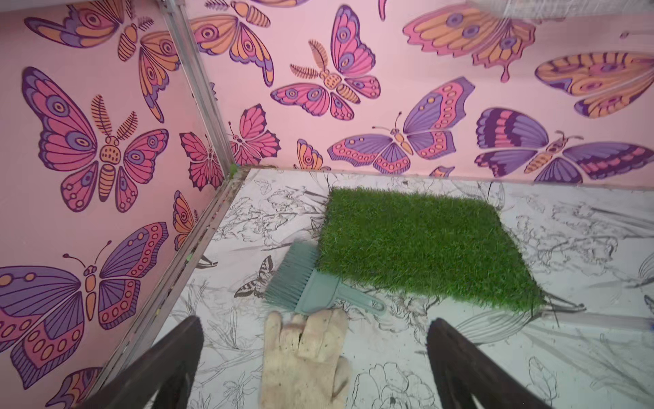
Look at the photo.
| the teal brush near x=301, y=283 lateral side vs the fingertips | Left. |
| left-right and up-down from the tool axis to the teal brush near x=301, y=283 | Left 3 centimetres and down 21 centimetres. |
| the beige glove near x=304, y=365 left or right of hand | Left. |
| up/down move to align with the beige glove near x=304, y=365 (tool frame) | Down 24 centimetres. |
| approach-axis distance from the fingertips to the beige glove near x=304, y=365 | 12 centimetres. |
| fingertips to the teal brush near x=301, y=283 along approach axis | 23 centimetres. |
